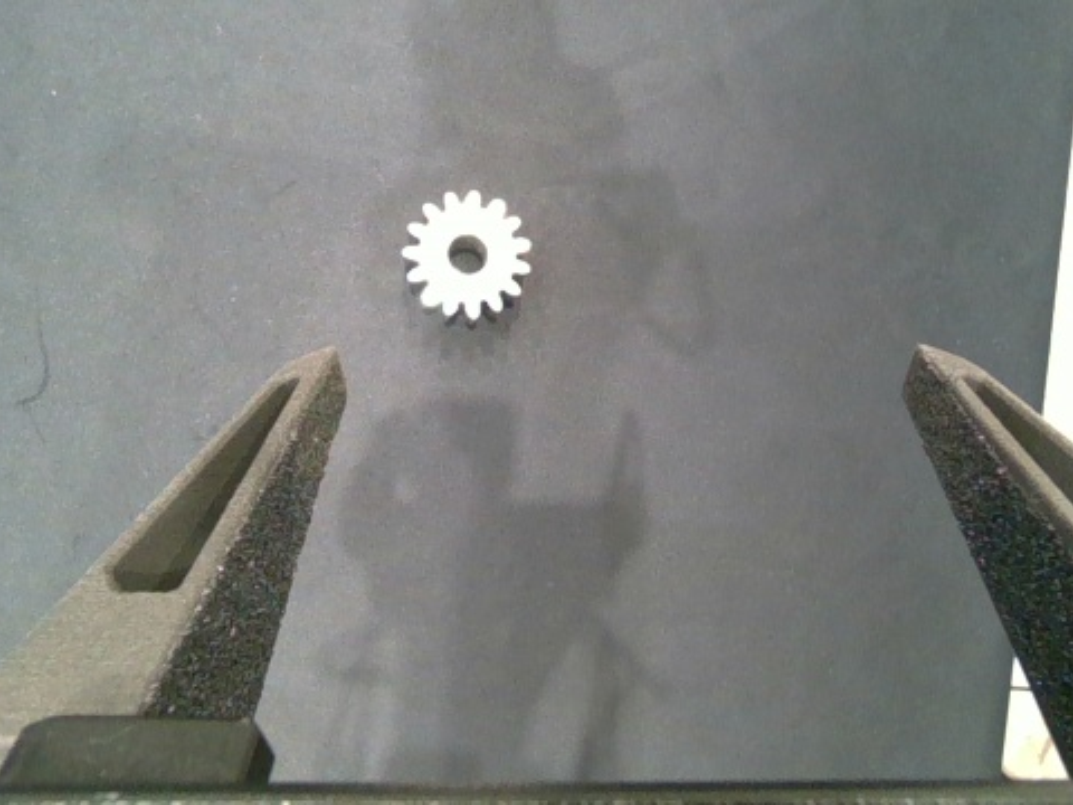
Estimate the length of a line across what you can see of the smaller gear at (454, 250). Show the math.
True span ~ 4.6 cm
Edges: (411, 233), (518, 276)
Span in the image = sqrt((518 - 411)**2 + (276 - 233)**2) = 115 px
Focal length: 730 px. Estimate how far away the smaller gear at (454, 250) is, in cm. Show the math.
Distance from the camera = focal length * true span / span in the image = 730 * 4.6 / 115 = 29.2 cm
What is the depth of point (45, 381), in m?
0.284
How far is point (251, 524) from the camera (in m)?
0.088
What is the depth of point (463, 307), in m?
0.300
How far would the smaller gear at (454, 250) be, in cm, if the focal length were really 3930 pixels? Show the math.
Distance from the camera = focal length * true span / span in the image = 3930 * 4.6 / 115 = 157.2 cm
